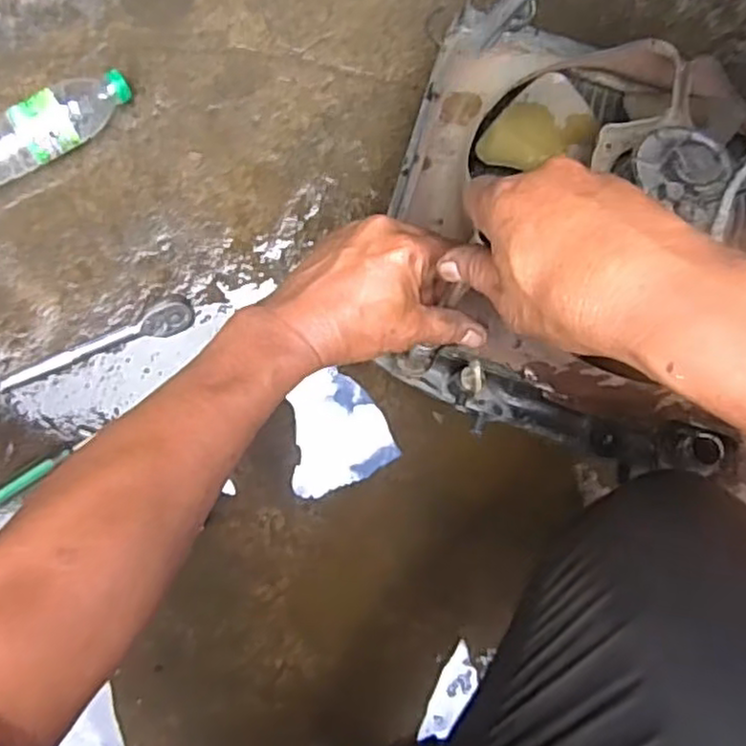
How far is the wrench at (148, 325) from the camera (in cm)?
68.1
